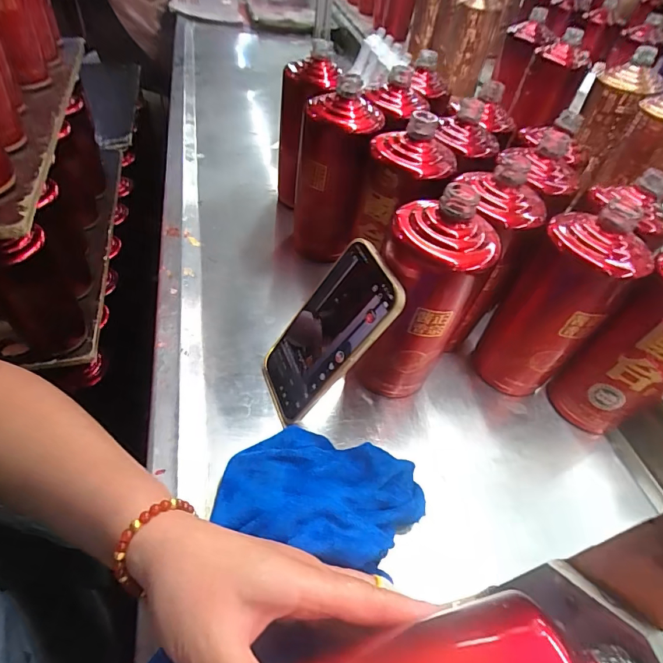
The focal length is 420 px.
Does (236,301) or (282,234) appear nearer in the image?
(236,301)

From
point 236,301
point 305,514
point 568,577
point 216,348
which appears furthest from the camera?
point 236,301

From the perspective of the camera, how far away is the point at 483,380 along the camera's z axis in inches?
17.59

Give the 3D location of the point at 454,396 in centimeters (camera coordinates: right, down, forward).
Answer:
(12.5, 6.6, 42.7)

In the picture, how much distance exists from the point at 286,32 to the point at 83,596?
1.050 meters

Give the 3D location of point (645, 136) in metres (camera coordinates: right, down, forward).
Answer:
(0.359, -0.223, 0.481)

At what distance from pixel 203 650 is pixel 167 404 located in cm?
21.5

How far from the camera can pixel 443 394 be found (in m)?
0.428

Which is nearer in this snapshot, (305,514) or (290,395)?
(305,514)

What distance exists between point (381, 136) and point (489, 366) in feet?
0.842

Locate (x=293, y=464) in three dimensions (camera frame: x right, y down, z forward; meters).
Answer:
(-0.028, 0.099, 0.313)

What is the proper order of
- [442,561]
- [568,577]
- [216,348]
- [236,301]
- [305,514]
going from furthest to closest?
[236,301] → [216,348] → [442,561] → [305,514] → [568,577]

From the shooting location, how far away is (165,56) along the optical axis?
1.095 metres

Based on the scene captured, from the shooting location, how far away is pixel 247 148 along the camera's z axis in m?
1.308

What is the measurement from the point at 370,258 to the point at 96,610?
1.080ft

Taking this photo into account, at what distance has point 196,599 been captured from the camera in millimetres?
196

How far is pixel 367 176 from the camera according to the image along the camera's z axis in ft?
1.306

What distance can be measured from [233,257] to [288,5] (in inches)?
31.46

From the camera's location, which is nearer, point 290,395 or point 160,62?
point 290,395

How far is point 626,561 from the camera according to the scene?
20.2 cm

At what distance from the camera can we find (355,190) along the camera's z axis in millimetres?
435

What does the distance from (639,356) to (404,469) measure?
0.696ft

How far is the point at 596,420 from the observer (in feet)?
1.325
